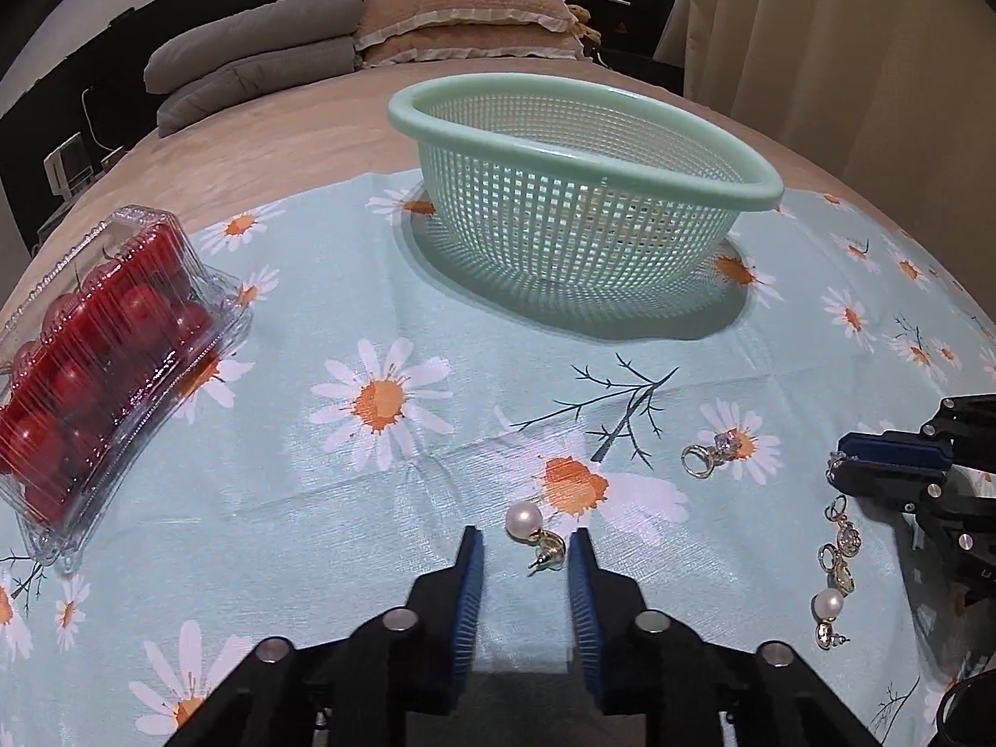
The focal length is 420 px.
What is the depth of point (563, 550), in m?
0.123
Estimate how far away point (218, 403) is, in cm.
14.4
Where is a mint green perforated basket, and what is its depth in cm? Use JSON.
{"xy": [591, 186], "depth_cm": 12.0}
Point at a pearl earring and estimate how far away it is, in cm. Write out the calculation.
Position in the image: (522, 518)
Edges: (516, 503), (555, 568)
Size in the image = √((555 − 516)² + (568 − 503)²) = 76 px
True size ≈ 2.3 cm
Depth = focal length × true size ÷ size in the image = 420 × 2.3 ÷ 76 = 12.7 cm
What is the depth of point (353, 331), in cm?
16.5
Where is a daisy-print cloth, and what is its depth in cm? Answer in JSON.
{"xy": [404, 391], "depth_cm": 15.1}
